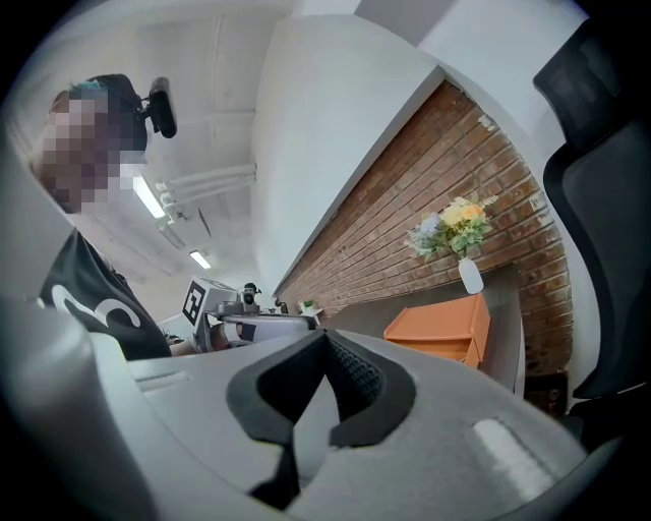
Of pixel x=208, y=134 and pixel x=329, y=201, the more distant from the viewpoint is pixel x=208, y=134.
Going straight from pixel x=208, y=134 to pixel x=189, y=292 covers 2.24 meters.
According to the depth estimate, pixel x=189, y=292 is 0.17 meters from the camera.
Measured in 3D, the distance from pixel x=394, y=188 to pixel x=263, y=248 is 2.72 meters.
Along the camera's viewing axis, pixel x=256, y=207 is 2.36 meters out.
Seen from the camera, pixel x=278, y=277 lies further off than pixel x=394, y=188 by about 2.08 meters.
